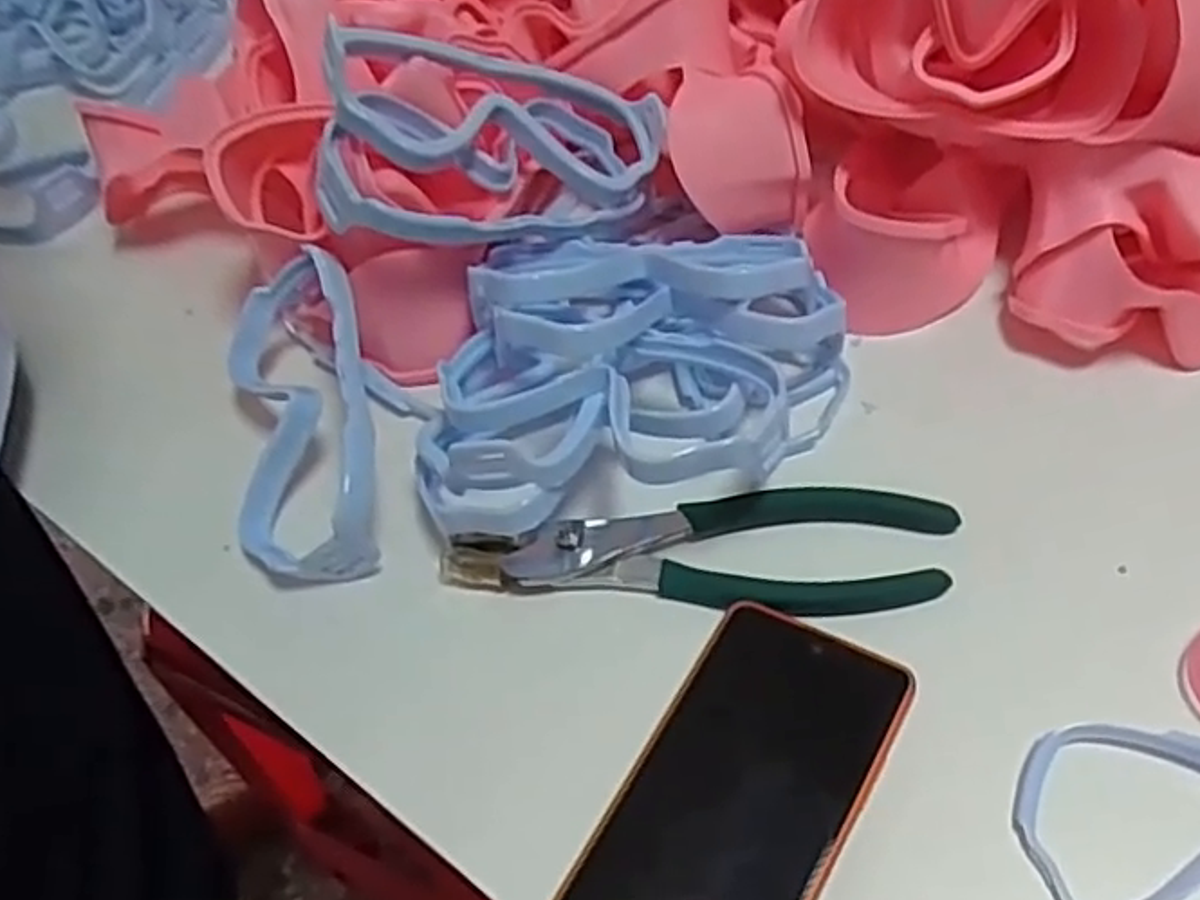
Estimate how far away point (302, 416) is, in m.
0.430
